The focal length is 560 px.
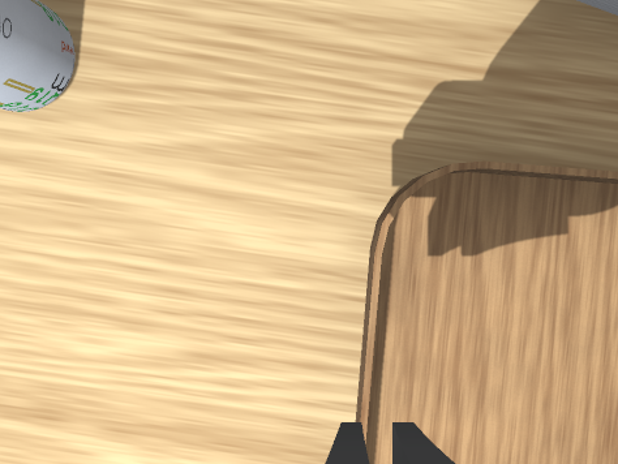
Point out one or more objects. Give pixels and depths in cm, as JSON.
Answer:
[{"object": "tray", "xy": [566, 347], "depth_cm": 26.5}]

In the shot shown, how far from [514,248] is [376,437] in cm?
11.4

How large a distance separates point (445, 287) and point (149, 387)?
0.505 ft

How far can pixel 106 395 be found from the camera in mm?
280

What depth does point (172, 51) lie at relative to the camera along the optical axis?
26.9 cm

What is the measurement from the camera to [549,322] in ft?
0.87

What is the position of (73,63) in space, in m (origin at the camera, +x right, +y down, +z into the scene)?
(-0.111, -0.080, 0.267)

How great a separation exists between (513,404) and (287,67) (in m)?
0.20

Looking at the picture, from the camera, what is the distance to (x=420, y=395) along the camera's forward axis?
269mm

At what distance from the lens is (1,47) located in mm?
214

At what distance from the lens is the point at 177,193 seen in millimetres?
273

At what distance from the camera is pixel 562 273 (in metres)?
0.26

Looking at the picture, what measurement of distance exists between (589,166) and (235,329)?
0.620 feet

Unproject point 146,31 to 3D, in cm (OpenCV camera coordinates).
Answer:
(-7.7, -9.6, 26.9)

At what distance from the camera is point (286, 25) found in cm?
26.6
